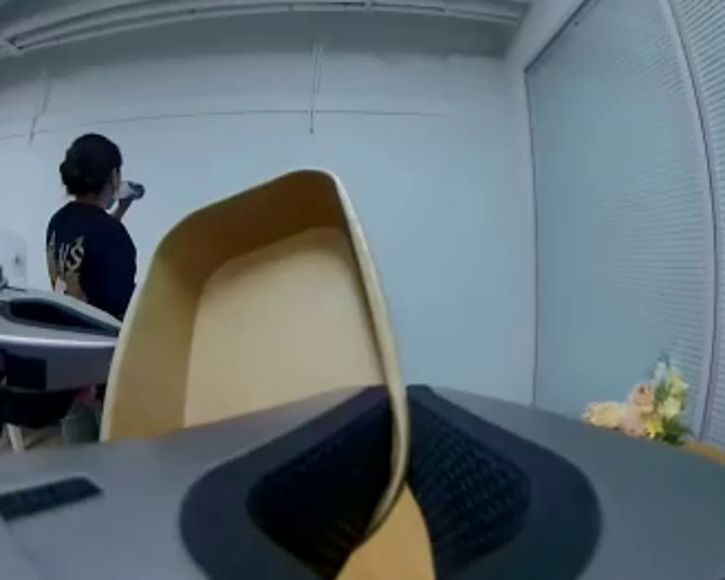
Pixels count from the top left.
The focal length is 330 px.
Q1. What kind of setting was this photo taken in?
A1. An indoor room with pale walls

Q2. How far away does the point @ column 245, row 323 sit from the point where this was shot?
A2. 16 centimeters

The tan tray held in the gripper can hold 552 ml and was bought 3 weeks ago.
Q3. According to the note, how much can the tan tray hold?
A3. The tan tray can hold 552 ml.

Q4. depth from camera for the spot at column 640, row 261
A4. 98 centimeters

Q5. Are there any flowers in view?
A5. Yes, on the right side.

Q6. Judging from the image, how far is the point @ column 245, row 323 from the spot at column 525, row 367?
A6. 217 centimeters

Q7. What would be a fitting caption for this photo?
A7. A gripper holds a tan, open tray by its edge in a pale-walled room.

